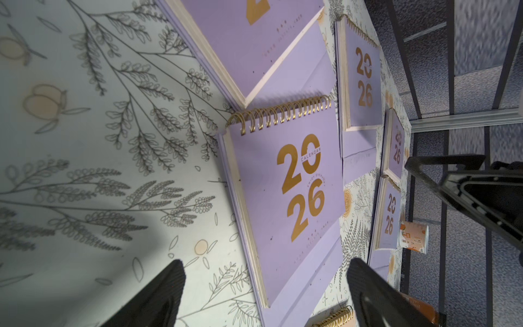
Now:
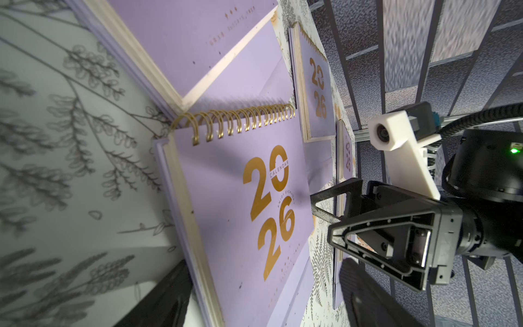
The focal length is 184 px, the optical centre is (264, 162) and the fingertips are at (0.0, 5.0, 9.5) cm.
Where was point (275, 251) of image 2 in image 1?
[302, 221]
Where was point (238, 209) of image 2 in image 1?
[272, 183]
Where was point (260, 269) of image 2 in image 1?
[288, 231]
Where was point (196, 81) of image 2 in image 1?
[254, 85]
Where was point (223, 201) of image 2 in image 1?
[260, 175]
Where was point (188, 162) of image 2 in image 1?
[237, 146]
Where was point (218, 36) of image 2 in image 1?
[271, 48]
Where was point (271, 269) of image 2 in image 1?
[298, 235]
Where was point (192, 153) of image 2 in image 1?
[240, 141]
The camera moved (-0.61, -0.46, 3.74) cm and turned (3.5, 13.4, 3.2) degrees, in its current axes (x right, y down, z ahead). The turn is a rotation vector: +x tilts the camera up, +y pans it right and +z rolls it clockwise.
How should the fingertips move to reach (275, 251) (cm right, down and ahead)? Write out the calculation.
Match in image 1: (302, 221)
Lens distortion: small, but non-square pixels can throw off triangulation
Depth ≈ 14.4 cm
Right of the camera ≈ 0.9 cm
Down from the camera ≈ 6.5 cm
Offset = (right, down, depth) − fingertips = (0.9, 6.5, 14.4) − (0.0, 5.0, 9.5) = (0.9, 1.5, 4.9) cm
Would the fingertips close on that exact spot? no
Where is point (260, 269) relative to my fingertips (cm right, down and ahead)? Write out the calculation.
Match in image 1: (288, 231)
Lens distortion: small, but non-square pixels can throw off triangulation
Depth ≈ 12.5 cm
Right of the camera ≈ -0.2 cm
Down from the camera ≈ 6.8 cm
Offset = (right, down, depth) − fingertips = (-0.2, 6.8, 12.5) − (0.0, 5.0, 9.5) = (-0.2, 1.8, 3.0) cm
Would the fingertips close on that exact spot? no
